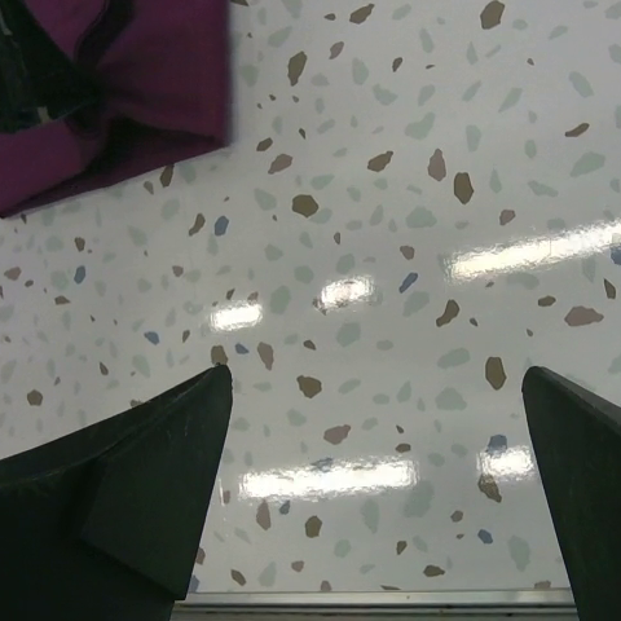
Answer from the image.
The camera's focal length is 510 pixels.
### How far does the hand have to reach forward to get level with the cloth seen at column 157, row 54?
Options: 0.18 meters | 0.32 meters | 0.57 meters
0.32 meters

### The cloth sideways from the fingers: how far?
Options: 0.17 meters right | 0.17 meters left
0.17 meters left

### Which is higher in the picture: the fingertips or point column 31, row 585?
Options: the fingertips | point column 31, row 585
the fingertips

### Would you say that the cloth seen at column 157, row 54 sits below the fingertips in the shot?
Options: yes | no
no

